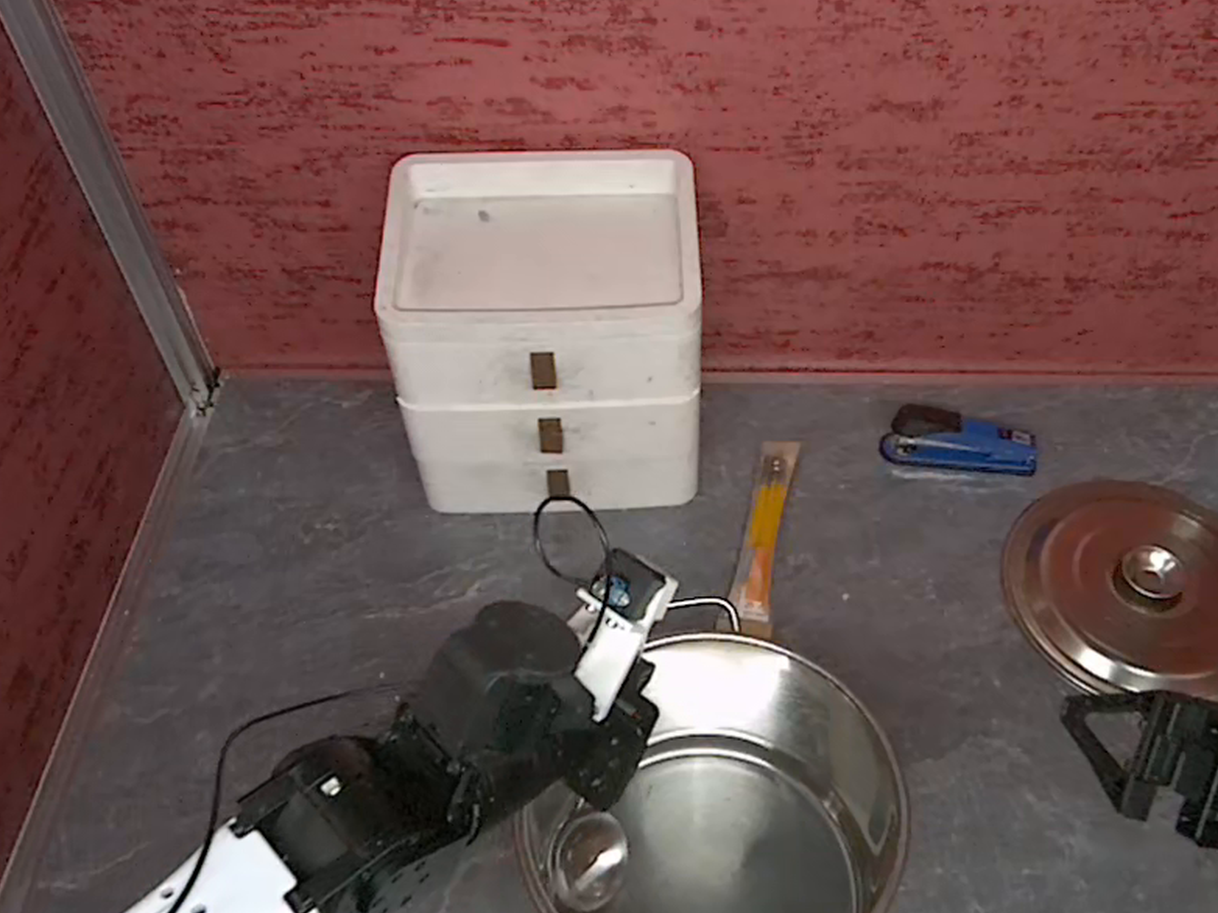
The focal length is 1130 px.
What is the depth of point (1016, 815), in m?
0.925
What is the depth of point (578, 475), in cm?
107.9
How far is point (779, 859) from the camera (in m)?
0.899
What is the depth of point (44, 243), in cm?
98.2
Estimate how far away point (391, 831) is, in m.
0.510
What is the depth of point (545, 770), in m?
0.606
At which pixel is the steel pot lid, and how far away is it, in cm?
(1136, 585), 103.9 cm
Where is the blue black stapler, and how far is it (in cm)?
(935, 438), 116.3 cm
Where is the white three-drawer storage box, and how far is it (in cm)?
(539, 315), 93.1 cm
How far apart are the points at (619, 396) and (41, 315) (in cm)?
50.6
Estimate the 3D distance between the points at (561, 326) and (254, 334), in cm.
47.4
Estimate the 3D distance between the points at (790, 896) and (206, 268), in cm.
84.3
